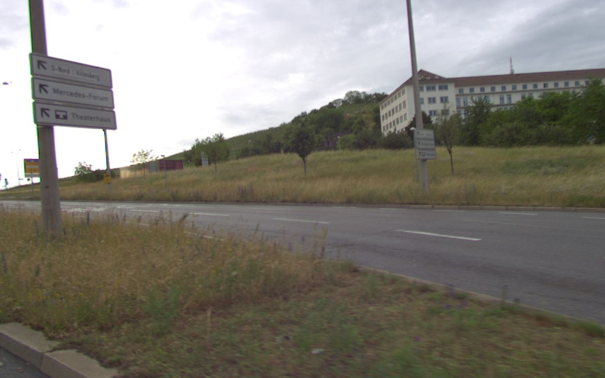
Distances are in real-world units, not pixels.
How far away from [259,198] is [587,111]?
5489cm

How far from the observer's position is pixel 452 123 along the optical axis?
35.2 meters

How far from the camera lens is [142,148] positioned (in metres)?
56.7

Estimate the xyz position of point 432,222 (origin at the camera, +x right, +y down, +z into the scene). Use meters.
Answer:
(3.70, 0.93, 13.31)

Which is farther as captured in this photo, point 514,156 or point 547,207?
point 514,156

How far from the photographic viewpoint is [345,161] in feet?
170

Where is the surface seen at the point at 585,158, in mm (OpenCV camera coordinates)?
(20302, -2144, 33826)

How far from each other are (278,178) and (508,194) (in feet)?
86.7

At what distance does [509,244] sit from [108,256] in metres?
7.66

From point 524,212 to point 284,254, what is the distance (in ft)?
40.4

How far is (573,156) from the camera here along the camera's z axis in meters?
34.1

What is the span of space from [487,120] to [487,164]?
3499 cm

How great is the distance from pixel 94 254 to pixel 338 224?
25.4 ft

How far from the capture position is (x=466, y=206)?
20.1 metres

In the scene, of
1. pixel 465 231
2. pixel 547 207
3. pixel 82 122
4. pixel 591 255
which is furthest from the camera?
pixel 547 207

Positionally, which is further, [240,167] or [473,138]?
[473,138]

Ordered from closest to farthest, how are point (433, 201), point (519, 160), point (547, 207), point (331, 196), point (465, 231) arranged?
point (465, 231) < point (547, 207) < point (433, 201) < point (331, 196) < point (519, 160)

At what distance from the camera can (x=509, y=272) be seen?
22.8ft

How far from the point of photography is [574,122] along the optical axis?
64.6m

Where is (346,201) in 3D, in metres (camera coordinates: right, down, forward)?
(2.29, 0.65, 24.52)

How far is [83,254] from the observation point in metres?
8.67

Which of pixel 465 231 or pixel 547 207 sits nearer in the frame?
pixel 465 231

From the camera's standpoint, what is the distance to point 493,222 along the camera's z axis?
13.3 metres
